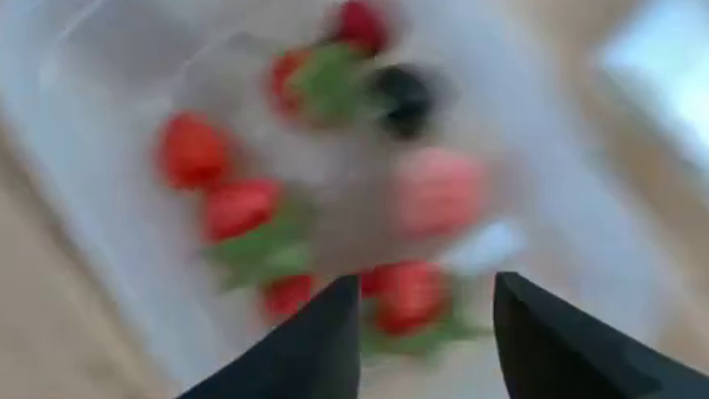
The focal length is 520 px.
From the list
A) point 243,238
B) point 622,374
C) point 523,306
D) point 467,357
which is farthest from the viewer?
point 467,357

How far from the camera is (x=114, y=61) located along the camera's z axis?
0.651ft

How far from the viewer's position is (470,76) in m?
0.183

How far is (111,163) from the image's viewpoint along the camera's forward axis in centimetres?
19.9

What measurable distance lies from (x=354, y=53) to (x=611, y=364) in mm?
135

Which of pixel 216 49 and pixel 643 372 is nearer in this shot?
pixel 643 372

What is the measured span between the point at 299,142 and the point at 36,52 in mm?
107

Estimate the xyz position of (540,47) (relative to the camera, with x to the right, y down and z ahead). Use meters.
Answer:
(0.066, -0.053, 0.180)

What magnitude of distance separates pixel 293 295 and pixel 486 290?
6.7 centimetres

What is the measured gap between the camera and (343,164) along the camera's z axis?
187 mm

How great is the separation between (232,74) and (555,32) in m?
0.116

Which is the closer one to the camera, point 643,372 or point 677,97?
point 643,372

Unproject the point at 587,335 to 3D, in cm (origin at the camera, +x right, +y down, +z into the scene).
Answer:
(3.4, 2.0, 7.4)

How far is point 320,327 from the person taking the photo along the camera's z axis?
0.079 m

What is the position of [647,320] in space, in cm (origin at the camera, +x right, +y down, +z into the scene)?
(10.3, 4.3, 17.6)

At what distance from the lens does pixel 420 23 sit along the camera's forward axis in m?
0.185

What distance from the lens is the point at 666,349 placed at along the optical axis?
17.6cm

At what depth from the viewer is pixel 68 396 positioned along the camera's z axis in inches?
7.88

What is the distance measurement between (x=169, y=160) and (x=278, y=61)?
0.165 feet

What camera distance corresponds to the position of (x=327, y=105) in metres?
0.176

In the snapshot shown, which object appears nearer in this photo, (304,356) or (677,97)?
(304,356)

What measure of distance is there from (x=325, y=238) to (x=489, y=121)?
7.1 centimetres

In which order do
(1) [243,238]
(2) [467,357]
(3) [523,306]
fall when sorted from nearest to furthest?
(3) [523,306], (1) [243,238], (2) [467,357]
